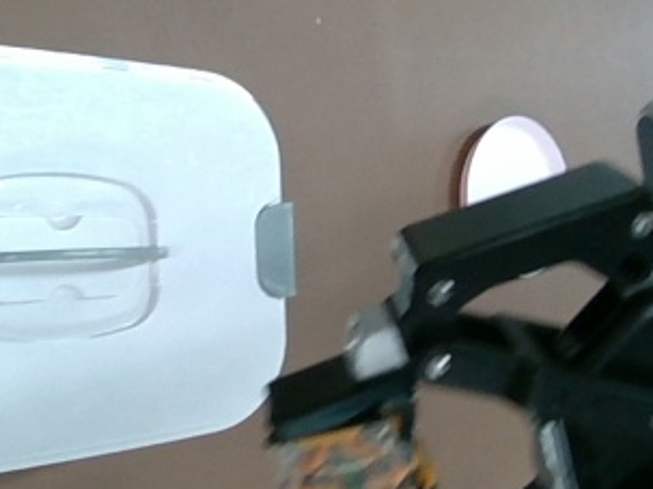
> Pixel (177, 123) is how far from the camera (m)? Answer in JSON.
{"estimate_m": 0.533}
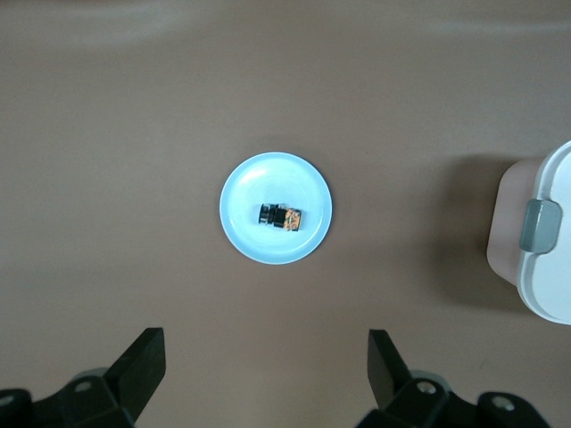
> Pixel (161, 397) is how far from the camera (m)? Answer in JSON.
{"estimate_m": 0.641}
